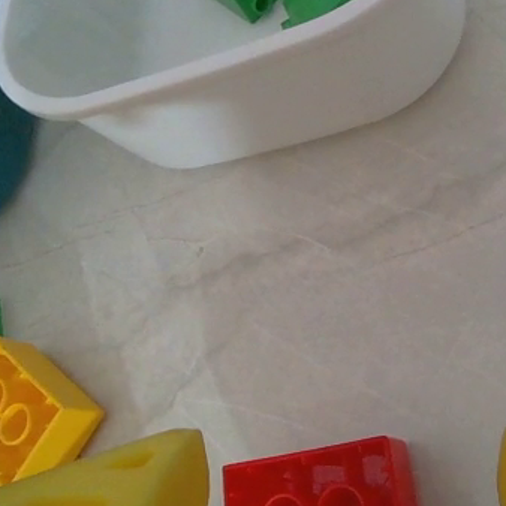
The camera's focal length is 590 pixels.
Query: If you stood in front of the camera looking at it, would the yellow brick located at <20, 401> be on your right?
Result: yes
Query: Would shifting the gripper slightly leftward, as seen by the camera, bring it nearer to the yellow brick located at <20, 401>?
Result: yes
